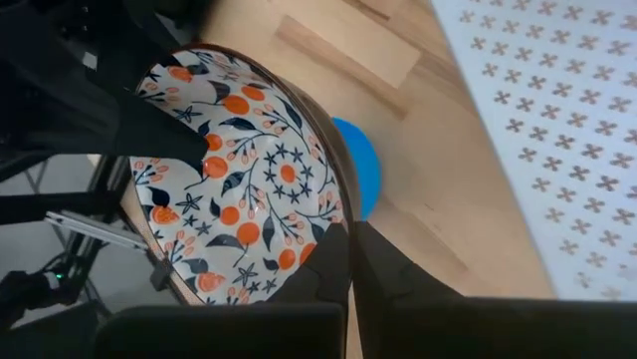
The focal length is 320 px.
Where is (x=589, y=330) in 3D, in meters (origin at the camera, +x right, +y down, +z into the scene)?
(0.030, 0.016, 0.035)

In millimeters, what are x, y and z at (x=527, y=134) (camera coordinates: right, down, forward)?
(107, -24, 160)

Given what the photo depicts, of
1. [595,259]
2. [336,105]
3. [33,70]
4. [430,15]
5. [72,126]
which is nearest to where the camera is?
[33,70]

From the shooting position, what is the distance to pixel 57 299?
0.633 metres

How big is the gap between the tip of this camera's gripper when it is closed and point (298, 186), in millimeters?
54

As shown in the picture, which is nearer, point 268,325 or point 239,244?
point 268,325

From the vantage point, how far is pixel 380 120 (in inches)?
13.26

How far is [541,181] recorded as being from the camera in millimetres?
157

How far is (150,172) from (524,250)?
0.971 feet

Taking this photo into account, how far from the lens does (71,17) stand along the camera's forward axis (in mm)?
144

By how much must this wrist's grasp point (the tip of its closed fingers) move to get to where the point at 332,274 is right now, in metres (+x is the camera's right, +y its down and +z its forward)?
(-0.007, 0.001, -0.041)

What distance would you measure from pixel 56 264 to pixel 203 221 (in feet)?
2.240

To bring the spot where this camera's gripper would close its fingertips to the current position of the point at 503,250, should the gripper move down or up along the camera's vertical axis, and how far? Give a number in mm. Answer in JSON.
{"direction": "down", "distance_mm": 43}

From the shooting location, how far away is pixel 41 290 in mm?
613

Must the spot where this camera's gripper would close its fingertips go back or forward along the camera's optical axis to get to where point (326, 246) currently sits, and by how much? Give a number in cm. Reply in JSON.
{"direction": "back", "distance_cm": 2.5}

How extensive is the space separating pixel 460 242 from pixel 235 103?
0.249m

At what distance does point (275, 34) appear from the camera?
401mm

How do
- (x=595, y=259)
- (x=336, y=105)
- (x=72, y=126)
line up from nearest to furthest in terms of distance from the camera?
(x=72, y=126)
(x=595, y=259)
(x=336, y=105)

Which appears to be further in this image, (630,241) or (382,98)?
(382,98)

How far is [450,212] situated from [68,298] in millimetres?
749

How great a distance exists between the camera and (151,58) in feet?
0.524

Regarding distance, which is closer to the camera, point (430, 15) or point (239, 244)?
point (239, 244)

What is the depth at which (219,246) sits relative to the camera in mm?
169

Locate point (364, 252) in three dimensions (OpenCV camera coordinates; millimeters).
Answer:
(12, 18, 80)

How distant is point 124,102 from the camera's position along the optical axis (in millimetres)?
124

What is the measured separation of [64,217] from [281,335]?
61.0cm

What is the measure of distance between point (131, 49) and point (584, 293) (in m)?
0.249
